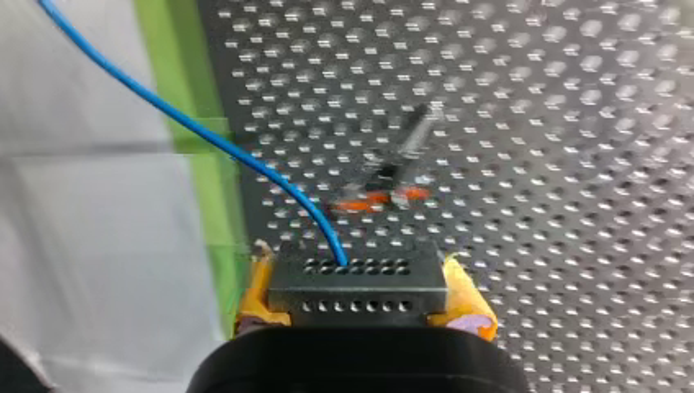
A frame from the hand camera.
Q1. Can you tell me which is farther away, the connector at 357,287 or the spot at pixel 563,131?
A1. the spot at pixel 563,131

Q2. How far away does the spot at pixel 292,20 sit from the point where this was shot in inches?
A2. approximately 13.0 inches

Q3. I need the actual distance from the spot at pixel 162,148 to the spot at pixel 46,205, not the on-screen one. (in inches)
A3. approximately 6.1 inches

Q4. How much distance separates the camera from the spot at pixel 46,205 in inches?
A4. approximately 18.2 inches

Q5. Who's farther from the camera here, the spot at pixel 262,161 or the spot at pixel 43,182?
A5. the spot at pixel 43,182

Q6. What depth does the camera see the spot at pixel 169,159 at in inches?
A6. approximately 15.7 inches

